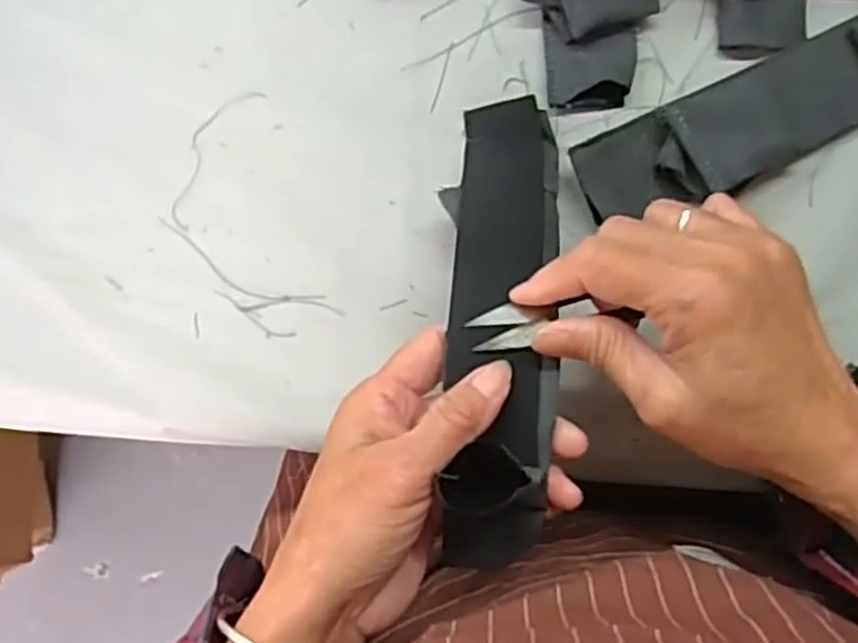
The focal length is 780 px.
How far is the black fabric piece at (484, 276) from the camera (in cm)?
33.8
